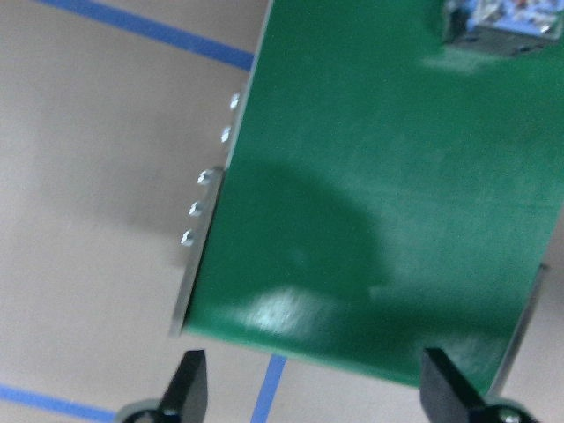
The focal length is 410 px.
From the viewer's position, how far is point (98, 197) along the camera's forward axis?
0.24 meters

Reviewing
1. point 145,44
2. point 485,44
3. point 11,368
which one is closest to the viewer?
point 485,44

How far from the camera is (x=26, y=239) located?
0.24 m

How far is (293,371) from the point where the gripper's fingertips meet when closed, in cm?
11.7

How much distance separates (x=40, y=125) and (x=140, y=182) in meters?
0.06

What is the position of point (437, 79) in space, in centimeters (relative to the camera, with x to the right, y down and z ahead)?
(6.5, -5.6, 17.4)

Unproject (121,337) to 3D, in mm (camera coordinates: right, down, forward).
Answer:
(-103, 79, 255)

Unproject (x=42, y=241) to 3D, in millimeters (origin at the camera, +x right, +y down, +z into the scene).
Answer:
(-145, 19, 243)

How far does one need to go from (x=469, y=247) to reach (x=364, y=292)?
5.2 centimetres

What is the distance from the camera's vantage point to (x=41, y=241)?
24.3 centimetres

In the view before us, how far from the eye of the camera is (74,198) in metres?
0.24

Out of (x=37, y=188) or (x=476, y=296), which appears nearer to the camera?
(x=476, y=296)

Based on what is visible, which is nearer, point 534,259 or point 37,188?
point 534,259

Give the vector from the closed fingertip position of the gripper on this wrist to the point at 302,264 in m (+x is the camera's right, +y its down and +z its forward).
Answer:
(-0.004, -0.034, 0.021)

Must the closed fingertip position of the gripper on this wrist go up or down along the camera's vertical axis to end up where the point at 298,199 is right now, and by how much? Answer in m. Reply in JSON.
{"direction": "up", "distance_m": 0.063}

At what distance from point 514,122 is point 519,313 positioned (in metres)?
0.09

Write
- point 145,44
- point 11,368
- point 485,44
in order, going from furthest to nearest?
point 11,368, point 145,44, point 485,44

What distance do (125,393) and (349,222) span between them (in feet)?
0.62

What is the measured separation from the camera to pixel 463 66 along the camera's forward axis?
174 millimetres

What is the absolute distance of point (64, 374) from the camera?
0.26m

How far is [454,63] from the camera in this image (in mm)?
174

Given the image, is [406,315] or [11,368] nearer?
[406,315]

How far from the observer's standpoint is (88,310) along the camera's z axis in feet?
0.82

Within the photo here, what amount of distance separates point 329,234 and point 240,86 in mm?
112

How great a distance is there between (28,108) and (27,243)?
7.9 centimetres

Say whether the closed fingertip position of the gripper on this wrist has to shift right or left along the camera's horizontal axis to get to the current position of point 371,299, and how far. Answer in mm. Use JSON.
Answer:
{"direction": "right", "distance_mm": 27}

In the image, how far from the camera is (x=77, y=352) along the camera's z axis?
0.835 feet
